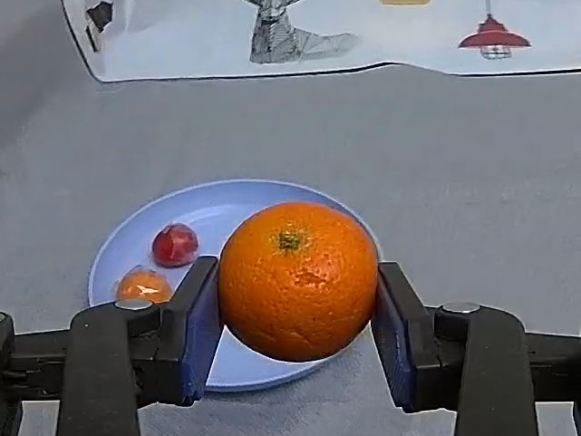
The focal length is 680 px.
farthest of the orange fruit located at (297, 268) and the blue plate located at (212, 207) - The blue plate.
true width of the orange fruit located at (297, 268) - 30 millimetres.
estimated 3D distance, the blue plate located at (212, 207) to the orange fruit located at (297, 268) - 403 millimetres.
